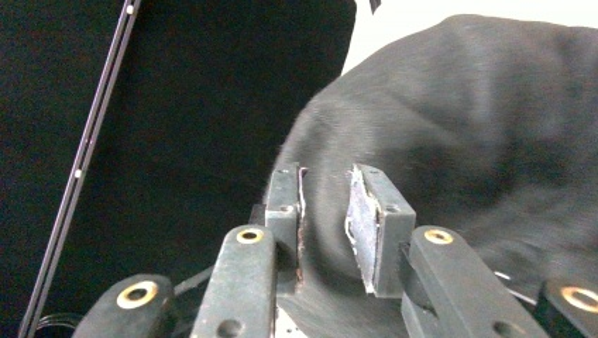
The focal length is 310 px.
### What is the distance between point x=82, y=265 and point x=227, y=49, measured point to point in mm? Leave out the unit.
981

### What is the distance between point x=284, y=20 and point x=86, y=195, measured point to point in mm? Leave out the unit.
986

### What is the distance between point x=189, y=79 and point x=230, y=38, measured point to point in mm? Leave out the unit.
219

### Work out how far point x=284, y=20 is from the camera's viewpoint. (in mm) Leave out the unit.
1221

